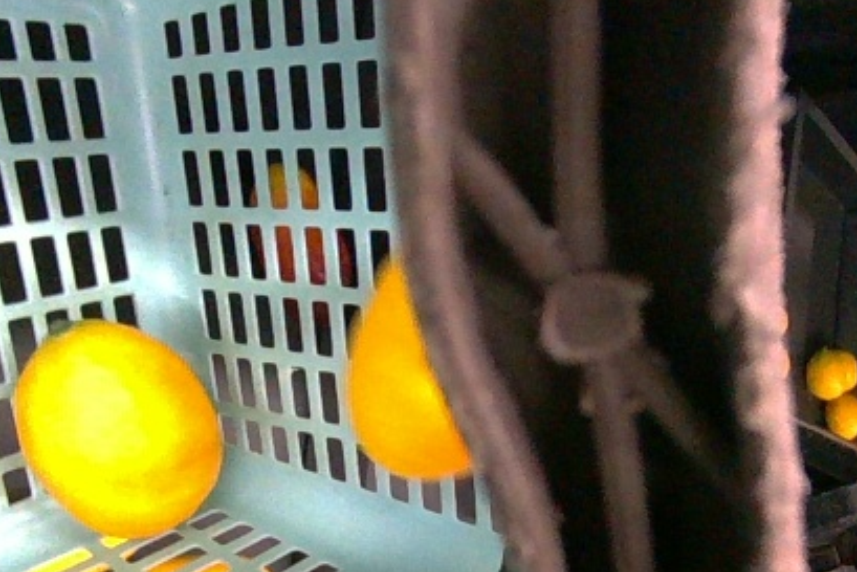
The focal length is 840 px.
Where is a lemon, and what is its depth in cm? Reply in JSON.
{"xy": [120, 426], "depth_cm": 29.0}
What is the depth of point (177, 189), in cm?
31.1
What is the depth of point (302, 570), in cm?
29.5
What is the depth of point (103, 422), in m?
0.288
